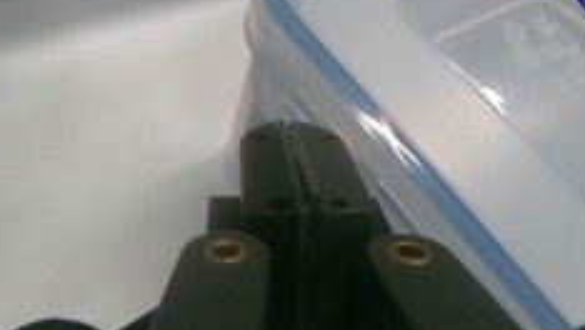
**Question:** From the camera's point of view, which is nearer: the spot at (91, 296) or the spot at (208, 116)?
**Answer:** The spot at (91, 296).

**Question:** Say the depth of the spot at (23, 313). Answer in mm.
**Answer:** About 125 mm.

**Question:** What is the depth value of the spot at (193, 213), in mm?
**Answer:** About 153 mm.

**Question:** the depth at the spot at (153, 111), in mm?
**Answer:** About 168 mm.

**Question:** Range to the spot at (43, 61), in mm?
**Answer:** About 166 mm.

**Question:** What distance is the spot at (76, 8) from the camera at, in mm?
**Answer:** About 181 mm.

